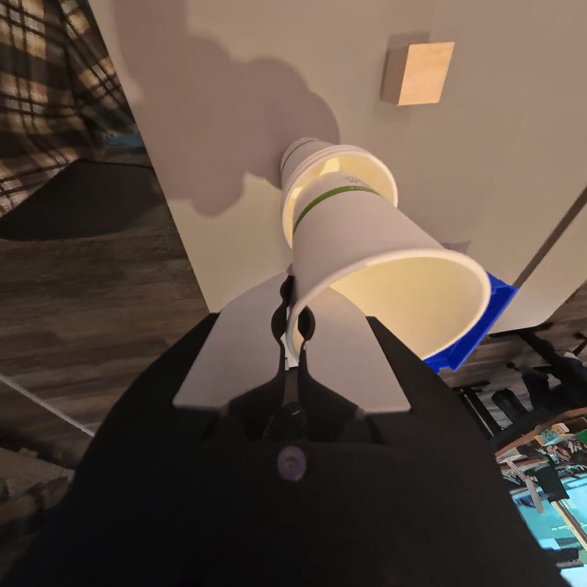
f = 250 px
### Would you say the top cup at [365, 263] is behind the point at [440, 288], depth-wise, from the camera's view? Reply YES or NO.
NO.

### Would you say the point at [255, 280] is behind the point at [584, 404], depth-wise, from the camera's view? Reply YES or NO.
NO.

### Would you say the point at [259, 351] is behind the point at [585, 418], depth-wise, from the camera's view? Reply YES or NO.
NO.

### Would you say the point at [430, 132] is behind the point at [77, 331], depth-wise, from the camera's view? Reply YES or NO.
NO.

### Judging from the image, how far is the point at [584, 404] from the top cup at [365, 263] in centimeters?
254.0 centimetres.

